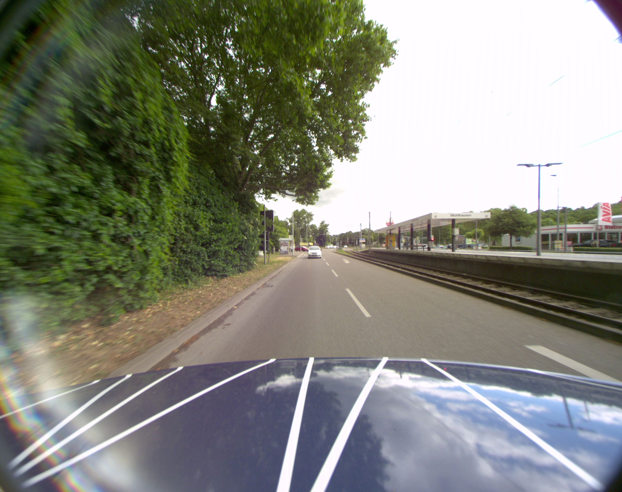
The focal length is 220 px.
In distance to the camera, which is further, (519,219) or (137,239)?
(519,219)

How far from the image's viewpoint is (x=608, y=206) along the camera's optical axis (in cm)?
2772

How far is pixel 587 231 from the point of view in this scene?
120 ft

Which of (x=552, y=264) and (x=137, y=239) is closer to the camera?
(x=137, y=239)

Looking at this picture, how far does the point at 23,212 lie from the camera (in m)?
2.22

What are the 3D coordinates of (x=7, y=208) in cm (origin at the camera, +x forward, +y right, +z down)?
(199, -278, -36)

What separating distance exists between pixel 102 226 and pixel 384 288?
7860 mm

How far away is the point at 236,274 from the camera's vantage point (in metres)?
10.8

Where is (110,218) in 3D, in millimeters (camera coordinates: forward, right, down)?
(3347, -3084, -452)

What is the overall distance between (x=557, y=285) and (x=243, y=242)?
12.2 m

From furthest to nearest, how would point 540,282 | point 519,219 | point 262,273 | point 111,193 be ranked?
point 519,219
point 262,273
point 540,282
point 111,193

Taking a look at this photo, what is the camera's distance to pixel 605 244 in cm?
3117

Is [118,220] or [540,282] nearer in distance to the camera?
[118,220]

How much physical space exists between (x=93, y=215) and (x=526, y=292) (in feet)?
36.9

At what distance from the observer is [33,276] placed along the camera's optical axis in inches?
108

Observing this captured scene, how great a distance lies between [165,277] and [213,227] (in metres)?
2.92

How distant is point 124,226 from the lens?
12.9ft

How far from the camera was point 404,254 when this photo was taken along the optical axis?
19.8 meters

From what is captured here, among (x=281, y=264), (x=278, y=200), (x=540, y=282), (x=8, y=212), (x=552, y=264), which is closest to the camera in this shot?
(x=8, y=212)

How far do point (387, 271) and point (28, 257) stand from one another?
12.8 m

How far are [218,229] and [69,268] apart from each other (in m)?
5.94

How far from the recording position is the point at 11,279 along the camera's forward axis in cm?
247

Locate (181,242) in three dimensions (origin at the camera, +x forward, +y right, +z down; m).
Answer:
(6.57, -3.95, -0.17)
